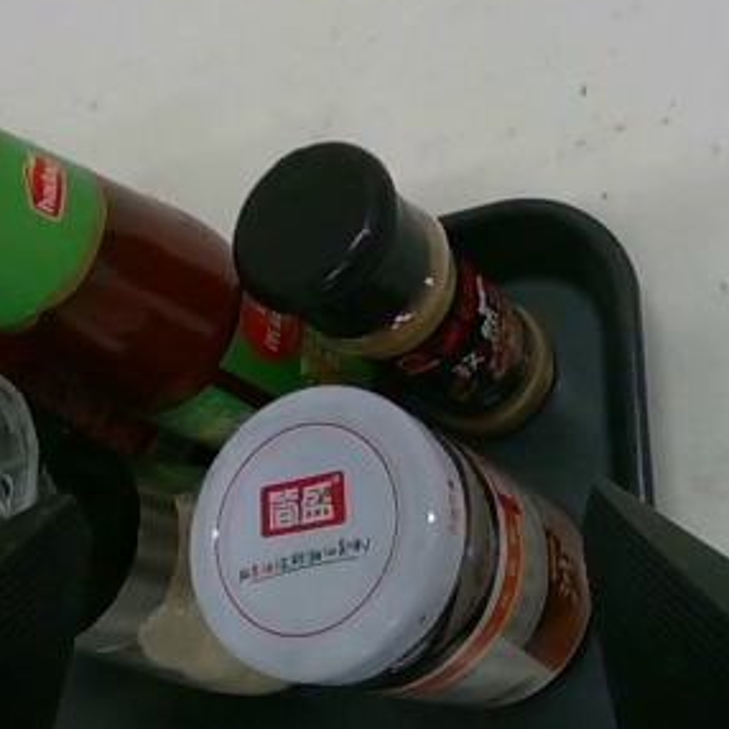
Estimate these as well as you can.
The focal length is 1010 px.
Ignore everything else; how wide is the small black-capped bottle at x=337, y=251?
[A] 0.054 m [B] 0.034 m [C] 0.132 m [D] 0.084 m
[B] 0.034 m

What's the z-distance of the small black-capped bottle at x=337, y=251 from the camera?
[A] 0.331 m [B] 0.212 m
[B] 0.212 m

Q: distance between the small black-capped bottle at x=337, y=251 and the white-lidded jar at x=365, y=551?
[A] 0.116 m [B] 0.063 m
[B] 0.063 m

